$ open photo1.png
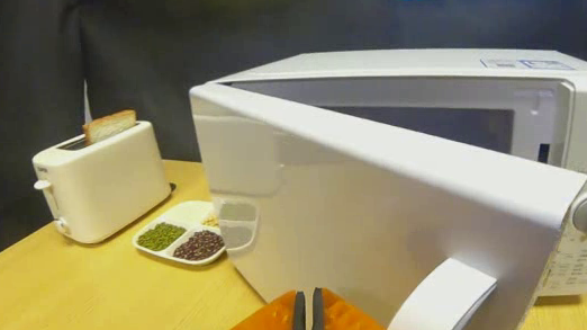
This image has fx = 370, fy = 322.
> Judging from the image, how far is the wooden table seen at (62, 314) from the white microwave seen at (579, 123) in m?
Best guess: 0.557 metres.
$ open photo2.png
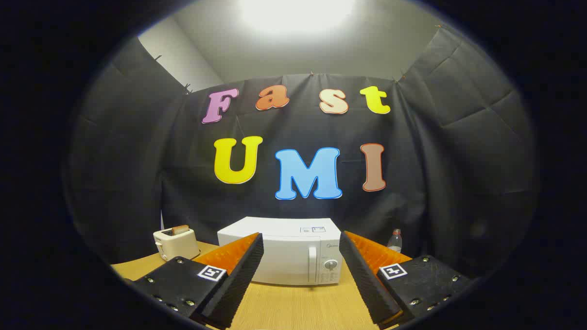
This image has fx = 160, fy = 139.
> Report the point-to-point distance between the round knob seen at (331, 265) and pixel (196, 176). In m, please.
About 0.895 metres, straight-line.
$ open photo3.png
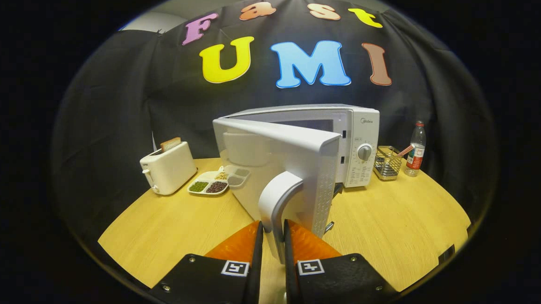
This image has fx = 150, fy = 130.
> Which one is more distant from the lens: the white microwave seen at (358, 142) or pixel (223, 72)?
My answer is pixel (223, 72).
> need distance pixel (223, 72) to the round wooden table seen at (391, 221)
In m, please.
Somewhere around 0.915 metres.
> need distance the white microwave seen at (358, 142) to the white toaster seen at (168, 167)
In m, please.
approx 0.582 metres
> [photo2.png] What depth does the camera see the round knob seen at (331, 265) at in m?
Approximately 0.359 metres.
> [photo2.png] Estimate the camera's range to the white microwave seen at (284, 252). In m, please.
It's roughly 0.381 metres from the lens.
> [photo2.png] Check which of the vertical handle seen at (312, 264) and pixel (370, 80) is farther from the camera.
Pixel (370, 80) is deeper.
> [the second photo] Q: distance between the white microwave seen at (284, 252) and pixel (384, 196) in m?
That's roughly 0.624 metres.
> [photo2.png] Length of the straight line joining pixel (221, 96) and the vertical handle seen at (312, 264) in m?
They're about 1.270 metres apart.
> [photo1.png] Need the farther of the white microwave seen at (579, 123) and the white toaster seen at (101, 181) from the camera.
The farther one is the white toaster.
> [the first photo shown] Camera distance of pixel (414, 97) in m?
Roughly 0.244 metres.
